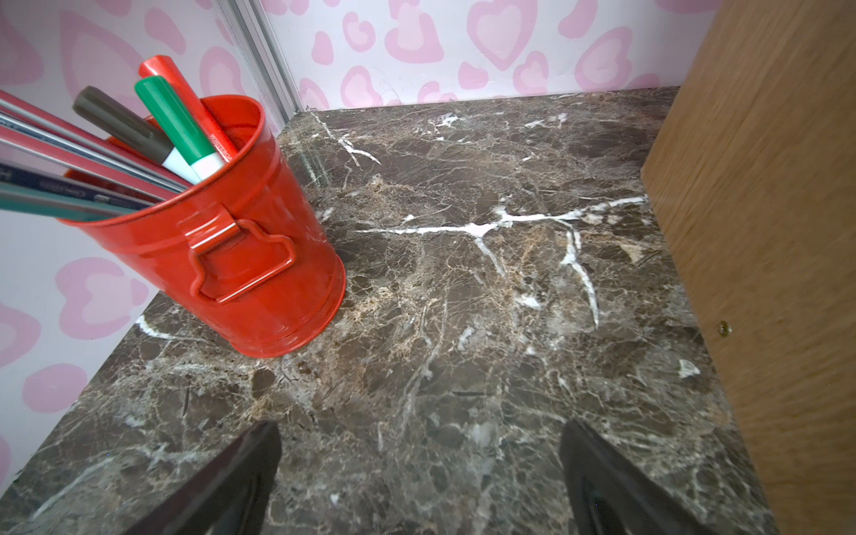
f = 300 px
Q1. I need to center on the red pen cup at pixel x=230, y=246. Shift left or right?
[A] right
[B] left
A1. [B]

Q2. Compute the distance along the gripper's forward axis from the finger tips to the red pen cup at pixel x=230, y=246.
[A] 11.5 cm
[B] 23.3 cm
[C] 5.7 cm
A2. [C]

Q3. Along the hand's up/down axis, how far is the red pen cup at pixel x=230, y=246 from the gripper's pointing line?
[A] up: 3.7 cm
[B] down: 3.7 cm
A3. [A]

